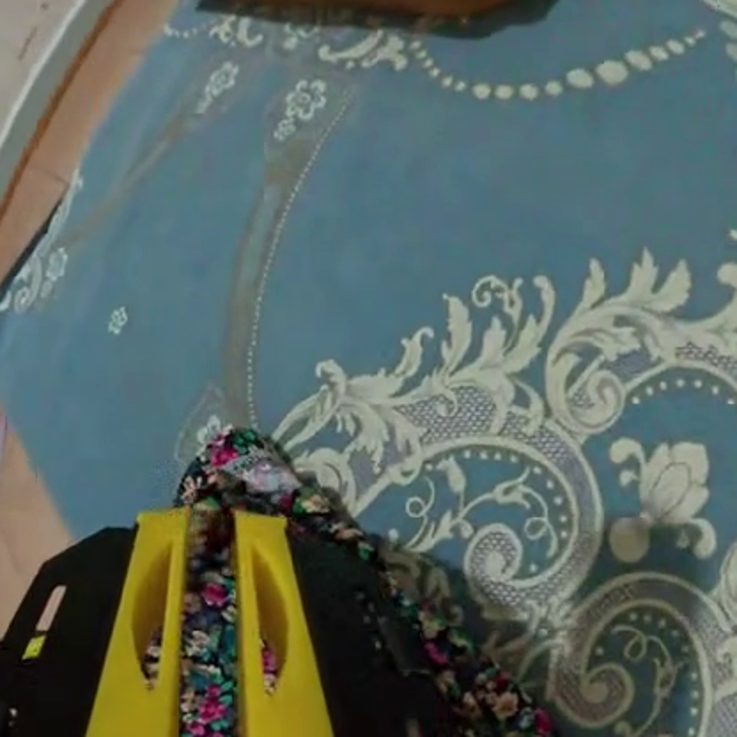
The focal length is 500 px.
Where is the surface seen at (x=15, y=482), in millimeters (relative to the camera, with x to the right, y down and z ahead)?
(-1963, 539, 2261)

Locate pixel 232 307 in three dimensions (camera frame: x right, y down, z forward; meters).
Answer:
(-0.149, -0.073, 0.560)

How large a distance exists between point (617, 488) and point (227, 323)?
1.379ft

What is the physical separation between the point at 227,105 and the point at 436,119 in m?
0.31

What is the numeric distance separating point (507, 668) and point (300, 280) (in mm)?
408

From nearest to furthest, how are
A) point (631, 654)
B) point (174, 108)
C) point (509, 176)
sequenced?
point (631, 654) → point (509, 176) → point (174, 108)

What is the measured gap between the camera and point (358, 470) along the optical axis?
1.457 ft

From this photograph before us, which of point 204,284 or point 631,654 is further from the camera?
point 204,284

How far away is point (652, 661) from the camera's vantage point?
11.88 inches

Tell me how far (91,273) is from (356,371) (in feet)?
1.65

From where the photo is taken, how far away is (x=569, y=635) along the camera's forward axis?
33.2 cm

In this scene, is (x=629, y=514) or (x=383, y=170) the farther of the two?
(x=383, y=170)

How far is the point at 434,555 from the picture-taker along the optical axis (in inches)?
15.49

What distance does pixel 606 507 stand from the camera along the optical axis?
1.155 feet

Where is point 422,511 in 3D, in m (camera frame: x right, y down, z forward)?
(0.048, 0.114, 0.410)

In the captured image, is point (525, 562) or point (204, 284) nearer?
point (525, 562)

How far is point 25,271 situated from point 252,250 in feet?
1.90

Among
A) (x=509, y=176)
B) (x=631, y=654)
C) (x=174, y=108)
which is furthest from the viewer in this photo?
(x=174, y=108)

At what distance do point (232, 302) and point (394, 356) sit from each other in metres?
0.21

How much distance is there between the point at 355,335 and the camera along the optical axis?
19.01 inches

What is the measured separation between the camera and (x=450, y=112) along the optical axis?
0.49 meters

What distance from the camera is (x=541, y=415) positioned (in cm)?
39.3

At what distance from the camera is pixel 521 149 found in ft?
1.49
